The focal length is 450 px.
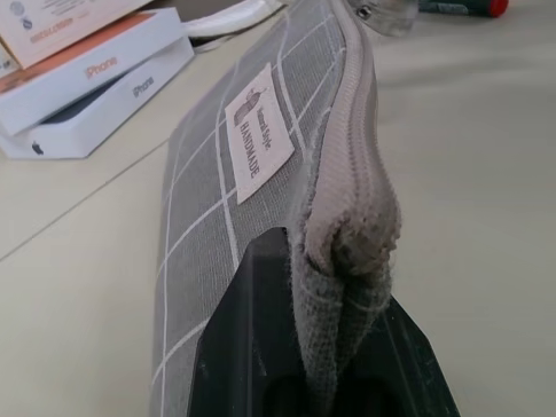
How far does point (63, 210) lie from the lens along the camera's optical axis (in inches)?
10.78

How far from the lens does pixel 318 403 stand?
0.062m

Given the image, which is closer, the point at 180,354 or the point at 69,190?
the point at 180,354

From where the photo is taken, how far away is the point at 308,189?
0.066 meters

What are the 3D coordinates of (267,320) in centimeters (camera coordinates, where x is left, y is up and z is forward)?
(0.2, -1.6, 6.5)

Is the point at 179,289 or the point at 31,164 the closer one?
the point at 179,289

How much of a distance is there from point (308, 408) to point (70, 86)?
34.5 centimetres

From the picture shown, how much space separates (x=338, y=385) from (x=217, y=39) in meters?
0.447

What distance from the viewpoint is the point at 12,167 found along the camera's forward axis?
0.349 m

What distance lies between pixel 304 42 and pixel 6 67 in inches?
13.34

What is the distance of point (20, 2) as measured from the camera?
352mm

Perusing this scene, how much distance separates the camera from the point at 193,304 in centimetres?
12.7

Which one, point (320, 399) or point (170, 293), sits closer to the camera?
point (320, 399)

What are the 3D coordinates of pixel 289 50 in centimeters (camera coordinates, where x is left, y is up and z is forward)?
(-0.4, 5.4, 15.4)

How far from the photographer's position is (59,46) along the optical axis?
0.378 m

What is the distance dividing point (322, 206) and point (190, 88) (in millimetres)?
346

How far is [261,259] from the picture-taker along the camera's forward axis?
74mm

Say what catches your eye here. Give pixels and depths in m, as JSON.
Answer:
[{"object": "grid pouch", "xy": [230, 202], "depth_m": 0.133}]
